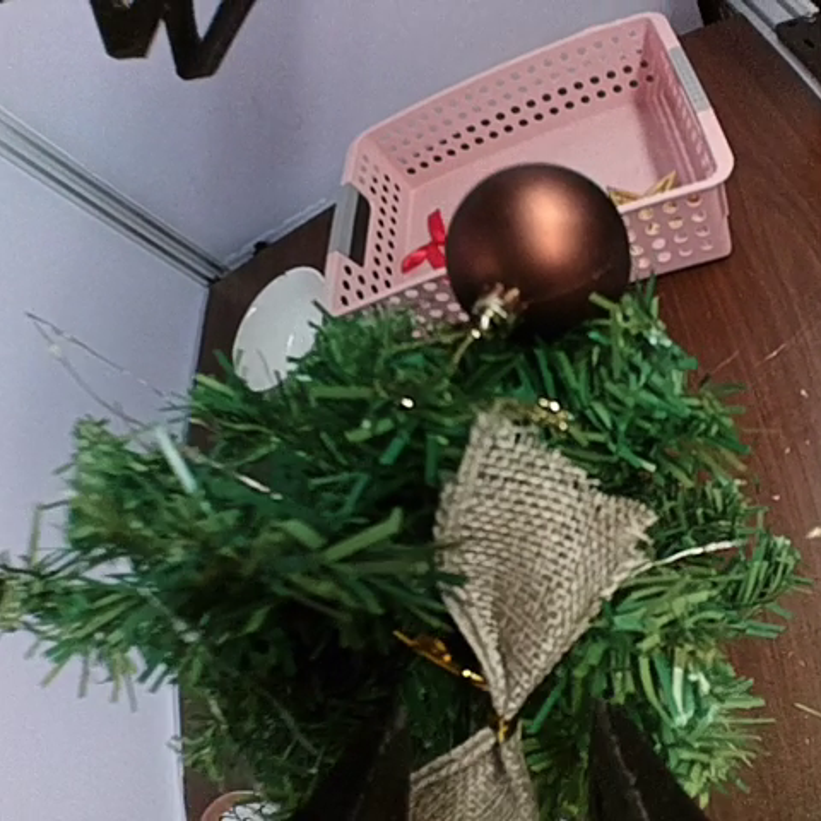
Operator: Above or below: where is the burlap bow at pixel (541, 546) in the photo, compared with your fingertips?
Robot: above
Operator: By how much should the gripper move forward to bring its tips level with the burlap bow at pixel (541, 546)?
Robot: 1.9 centimetres
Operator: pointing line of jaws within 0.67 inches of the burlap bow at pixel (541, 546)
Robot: no
